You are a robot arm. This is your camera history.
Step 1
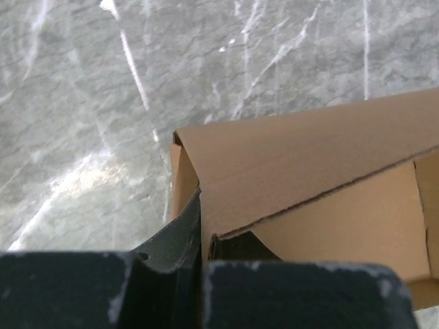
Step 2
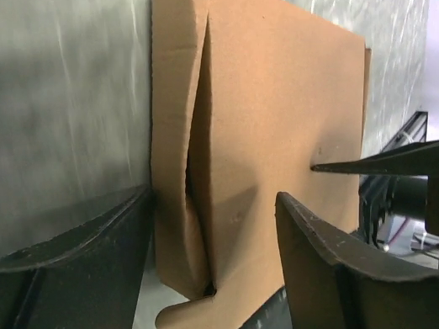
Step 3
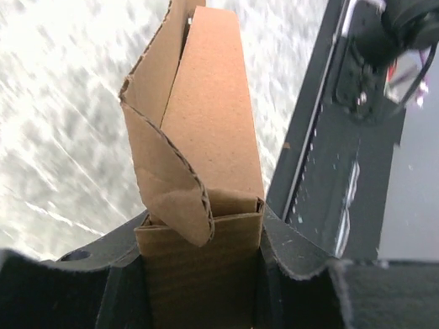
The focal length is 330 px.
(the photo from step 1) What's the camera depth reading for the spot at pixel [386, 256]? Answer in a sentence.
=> The image puts the spot at pixel [386, 256] at a depth of 25.8 centimeters.
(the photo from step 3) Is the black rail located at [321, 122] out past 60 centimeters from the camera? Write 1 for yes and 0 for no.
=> 0
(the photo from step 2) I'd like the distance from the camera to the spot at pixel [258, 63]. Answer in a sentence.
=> Seen from the camera, the spot at pixel [258, 63] lies at a depth of 15.4 centimeters.
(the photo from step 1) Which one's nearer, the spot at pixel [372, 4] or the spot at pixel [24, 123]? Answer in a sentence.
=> Of the spot at pixel [372, 4] and the spot at pixel [24, 123], the lower depth value goes to the spot at pixel [24, 123].
